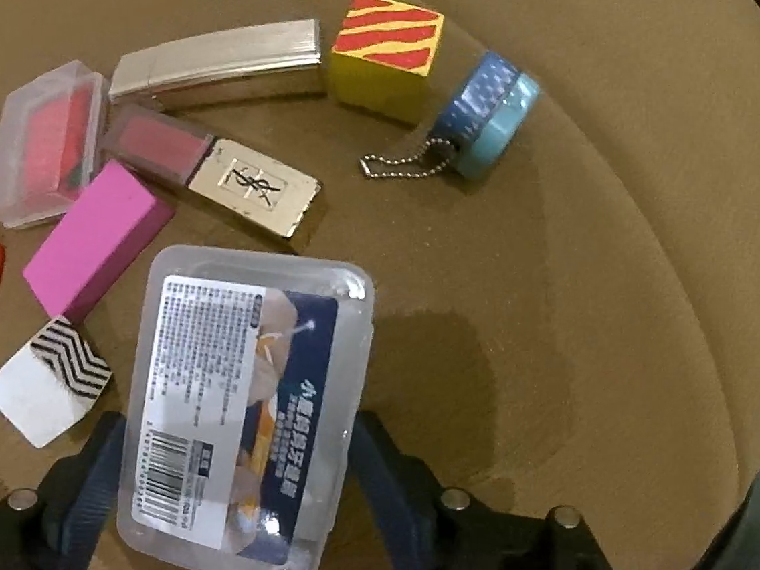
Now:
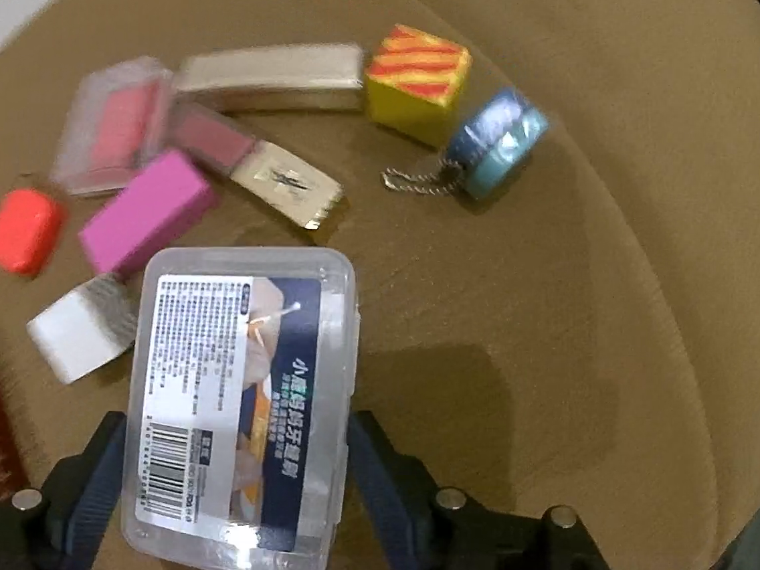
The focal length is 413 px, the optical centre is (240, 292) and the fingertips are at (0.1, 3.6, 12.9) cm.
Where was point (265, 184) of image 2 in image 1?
[232, 191]
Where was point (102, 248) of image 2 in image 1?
[49, 287]
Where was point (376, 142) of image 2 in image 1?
[346, 126]
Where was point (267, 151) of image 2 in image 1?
[228, 151]
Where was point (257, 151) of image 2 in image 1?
[215, 153]
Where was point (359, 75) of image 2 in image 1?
[320, 52]
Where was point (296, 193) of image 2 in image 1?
[268, 197]
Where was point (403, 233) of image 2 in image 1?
[395, 228]
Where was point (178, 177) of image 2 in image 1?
[125, 194]
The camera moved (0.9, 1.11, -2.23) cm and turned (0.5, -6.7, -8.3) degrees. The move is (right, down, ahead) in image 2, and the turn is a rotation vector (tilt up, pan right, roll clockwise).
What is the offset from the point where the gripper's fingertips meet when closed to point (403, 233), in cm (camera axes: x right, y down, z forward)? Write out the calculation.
In image 1: (395, 228)
Lens distortion: small
With the camera's turn undone = (395, 228) rotated by (-0.5, 6.7, 8.3) degrees = (461, 256)
Parallax in x = 461 - 403 = 58 px
Pixels from centre = 461 - 240 = 221 px
Depth = (focal length * move right - pixels from centre * move ahead) / parallax = (413 * 0.9 - 221 * (-2.23)) / 58 = (371.7 - (-492.83)) / 58 = 864.53 / 58 = 14.9 cm
Right of the camera: about 6.2 cm
Down from the camera: about -2.2 cm
From the fingertips = (right, down, depth) - fingertips = (6.2, -2.2, 14.9) - (0.1, 3.6, 12.9) = (6.1, -5.8, 2.0) cm
Would closing now pinch that exact spot? no
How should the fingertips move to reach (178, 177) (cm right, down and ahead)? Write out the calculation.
In image 1: (125, 194)
Lens distortion: too large to triangulate
Depth: about 16.9 cm
Right of the camera: about -2.6 cm
Down from the camera: about -4.9 cm
From the fingertips = (right, down, depth) - fingertips = (-2.6, -4.9, 16.9) - (0.1, 3.6, 12.9) = (-2.7, -8.5, 4.0) cm
Would closing now pinch that exact spot? no
